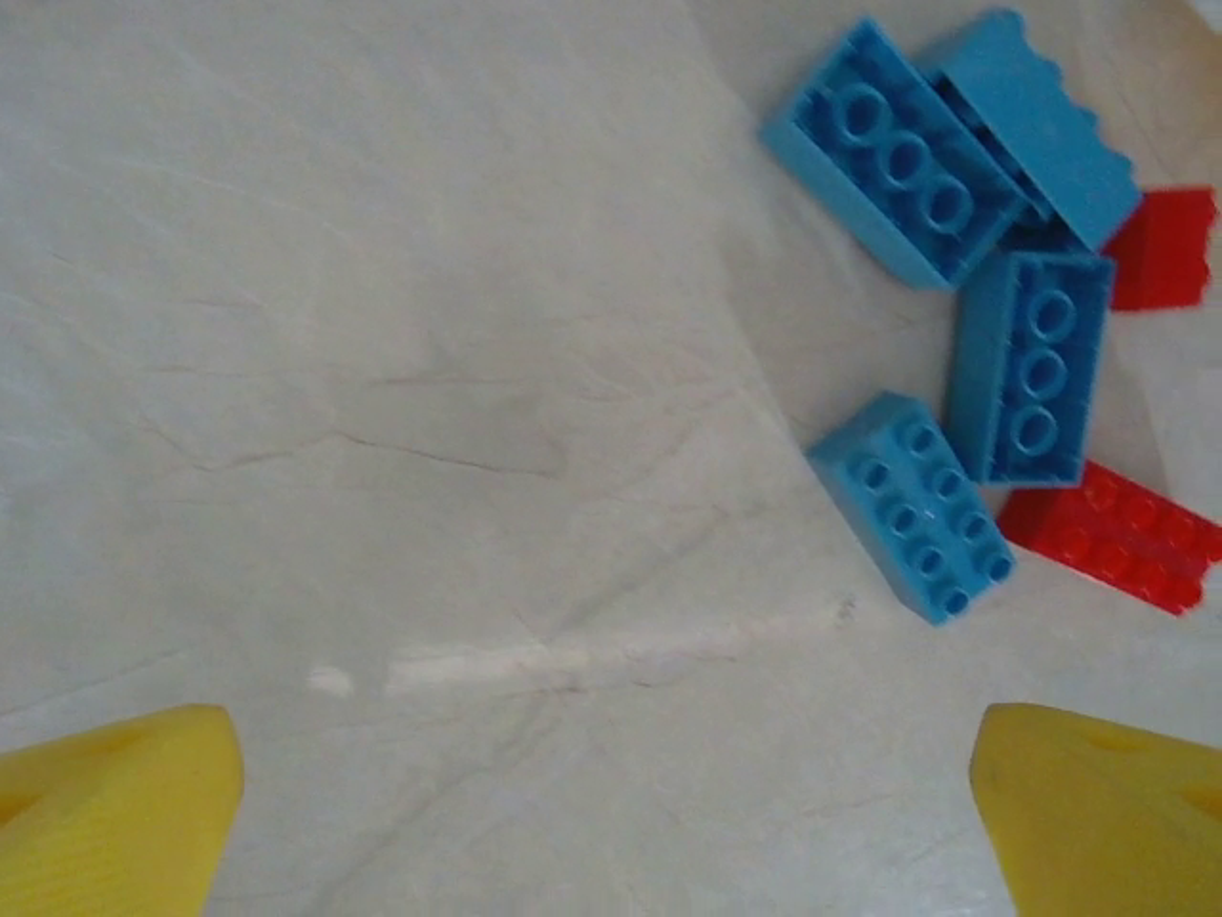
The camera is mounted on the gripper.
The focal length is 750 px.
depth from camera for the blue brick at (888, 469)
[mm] 203 mm
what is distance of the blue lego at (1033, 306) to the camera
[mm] 201 mm
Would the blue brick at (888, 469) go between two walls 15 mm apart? nope
